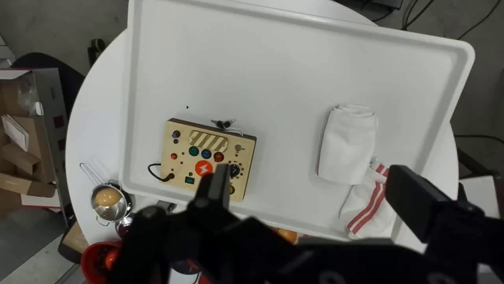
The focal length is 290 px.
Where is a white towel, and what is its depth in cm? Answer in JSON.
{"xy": [347, 149], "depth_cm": 57.6}
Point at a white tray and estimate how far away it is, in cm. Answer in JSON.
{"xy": [260, 65], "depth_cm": 58.7}
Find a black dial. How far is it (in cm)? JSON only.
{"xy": [235, 166], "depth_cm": 61.8}
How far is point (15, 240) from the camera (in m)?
0.925
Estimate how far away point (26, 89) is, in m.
0.840
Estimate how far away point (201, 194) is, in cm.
12.6
